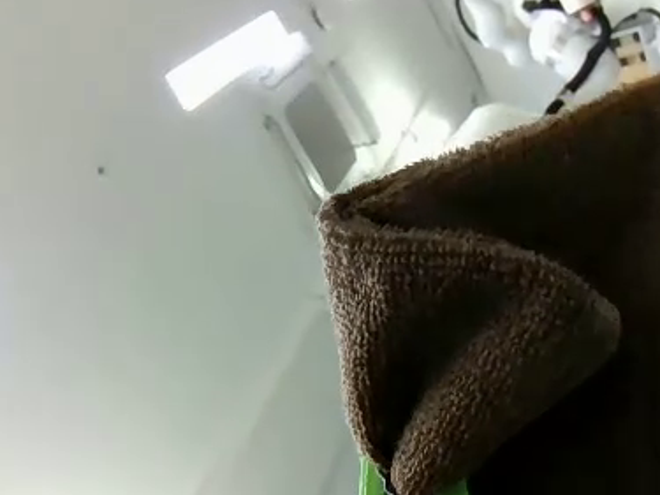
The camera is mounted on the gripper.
1. Quick one: how much further out is pixel 308,175 than the brown terry cloth at 542,298, in feet? Use a full sentence.
The depth of pixel 308,175 exceeds that of the brown terry cloth at 542,298 by 9.1 feet.
2. Which of these is closer to the viewer: pixel 183,295 or pixel 365,288? Use a full sentence.
Between pixel 183,295 and pixel 365,288, the lens is nearest to pixel 365,288.
3. How far does pixel 94,88 lie from the point of view of this shot, in feet? Use a full sentence.
From the viewpoint of this photo, pixel 94,88 is 6.6 feet away.
4. For pixel 650,124 and pixel 256,400, whose distance to the camera is larger? Use a full sentence.
Comparing pixel 256,400 and pixel 650,124, the more distant object is pixel 256,400.
5. I'm wondering how far pixel 94,88 is from the brown terry cloth at 542,298. I need it in feet. Use a full sentence.
The Euclidean distance from the brown terry cloth at 542,298 to pixel 94,88 measures 7.0 feet.
6. How far does pixel 120,192 lie from the point of view of this shot, in feet? Use a full sentence.
Pixel 120,192 lies at roughly 6.5 feet from the camera.
